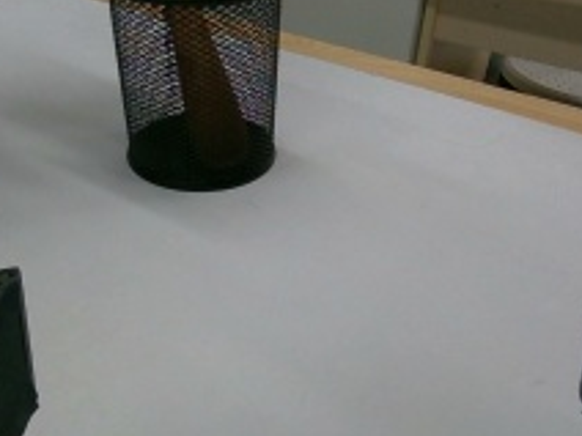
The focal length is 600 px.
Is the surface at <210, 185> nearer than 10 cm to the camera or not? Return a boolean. false
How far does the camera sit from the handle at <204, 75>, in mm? approx. 279 mm
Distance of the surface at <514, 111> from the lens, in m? approx. 0.459 m
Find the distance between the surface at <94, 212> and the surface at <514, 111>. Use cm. approx. 32.1 cm
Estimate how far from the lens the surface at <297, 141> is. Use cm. approx. 36.4 cm
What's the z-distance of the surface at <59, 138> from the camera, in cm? approx. 35.2 cm
